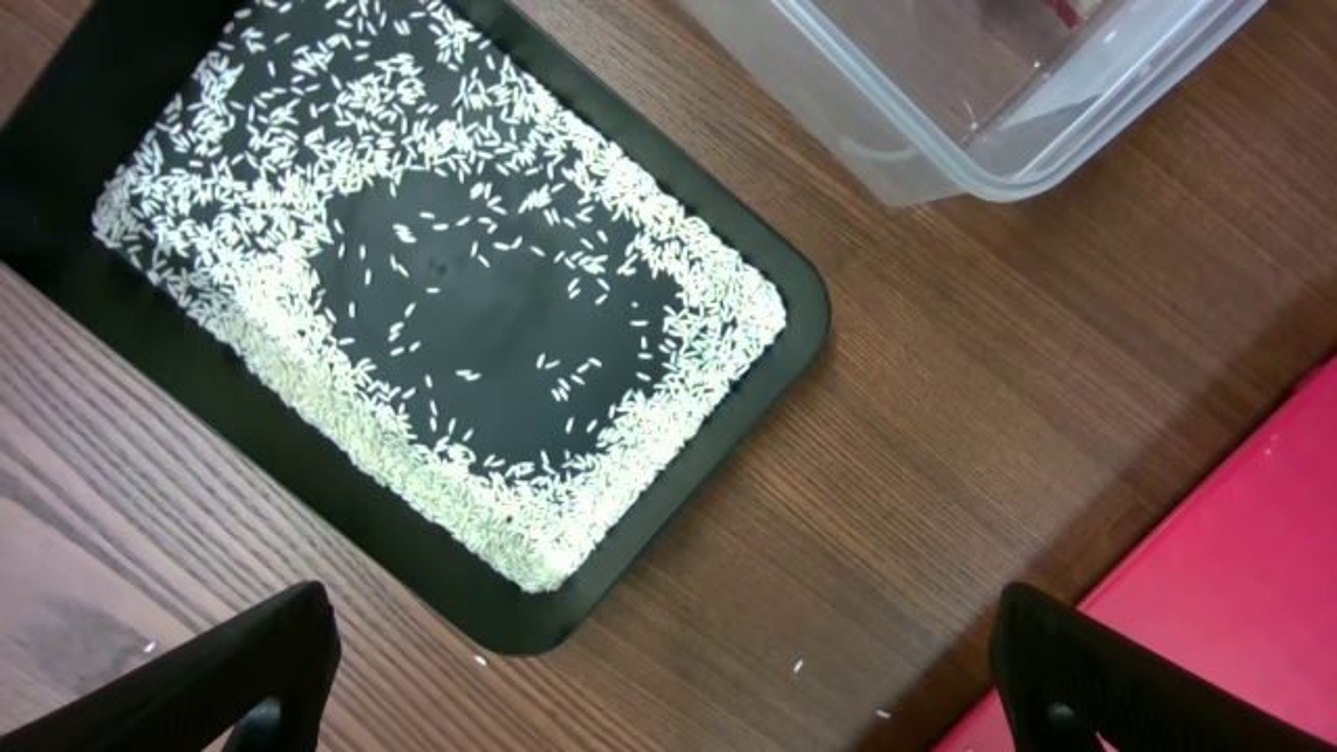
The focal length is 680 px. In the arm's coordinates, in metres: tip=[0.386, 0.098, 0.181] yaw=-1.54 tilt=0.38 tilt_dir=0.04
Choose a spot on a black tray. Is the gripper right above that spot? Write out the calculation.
Black tray: at (141, 40)
Going straight down, the gripper lands at: (670, 425)
Error right in the picture ≈ -0.202 m
Error up in the picture ≈ 0.148 m
Picture right, in the arm's axes = (cos(yaw), sin(yaw)) = (cos(-1.54), sin(-1.54)) = (0.031, -1.000)
Picture up, in the arm's axes = (-sin(yaw), cos(yaw)) = (1.000, 0.031)
Move = error right * picture right + error up * picture up = -0.202 * (0.031, -1.000) + 0.148 * (1.000, 0.031) = (0.142, 0.207) m
New position = tip + move = (0.386, 0.098) + (0.142, 0.207) = (0.528, 0.305) m
Distance to move = sqrt(0.142^2 + 0.207^2) = 0.251 m
Lined up (within 0.02 m)? 0.251 >= 0.02, so no
